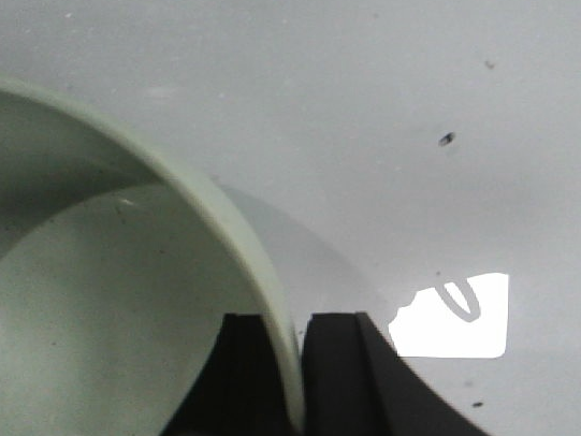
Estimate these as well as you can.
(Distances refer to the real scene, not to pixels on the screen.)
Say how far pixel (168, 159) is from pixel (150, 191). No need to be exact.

11 mm.

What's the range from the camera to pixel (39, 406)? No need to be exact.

159 mm.

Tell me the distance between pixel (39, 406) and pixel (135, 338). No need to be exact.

34 mm.

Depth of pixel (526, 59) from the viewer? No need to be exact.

144 mm.

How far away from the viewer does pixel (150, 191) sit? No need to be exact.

153 mm.

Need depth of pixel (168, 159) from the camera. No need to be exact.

153 mm.

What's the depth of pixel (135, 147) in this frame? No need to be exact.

146 mm.

